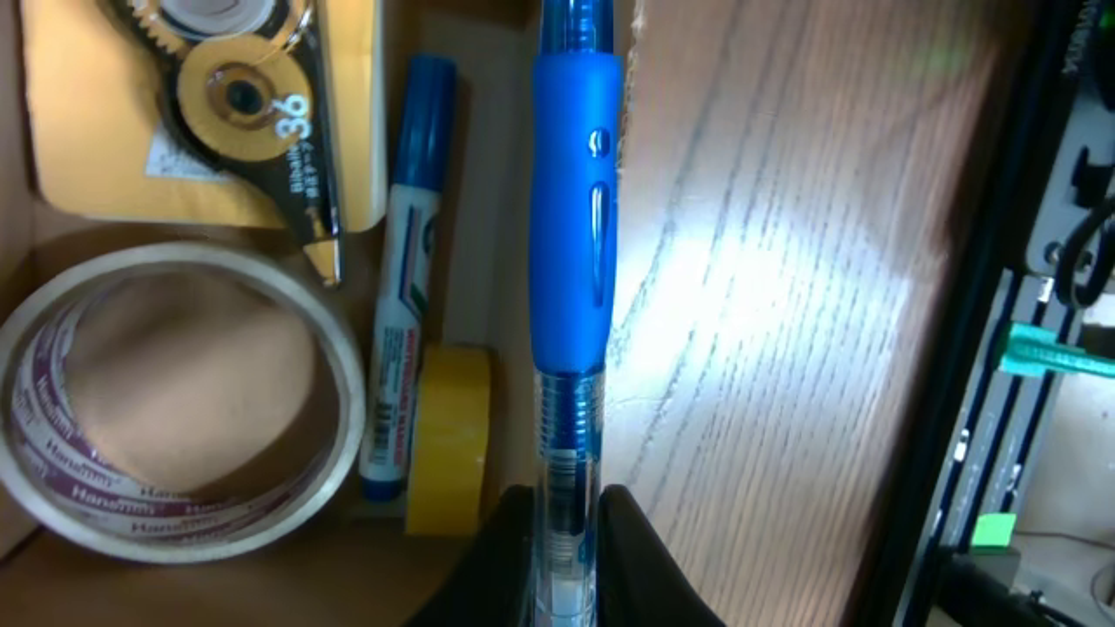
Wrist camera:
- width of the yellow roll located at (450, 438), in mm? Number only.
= 20
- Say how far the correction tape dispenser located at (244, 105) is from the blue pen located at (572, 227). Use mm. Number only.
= 105
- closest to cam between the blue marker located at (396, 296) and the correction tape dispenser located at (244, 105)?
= correction tape dispenser
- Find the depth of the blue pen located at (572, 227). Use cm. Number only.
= 7.3
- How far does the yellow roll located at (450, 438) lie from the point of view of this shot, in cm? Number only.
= 15.3
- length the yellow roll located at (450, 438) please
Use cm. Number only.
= 5.5
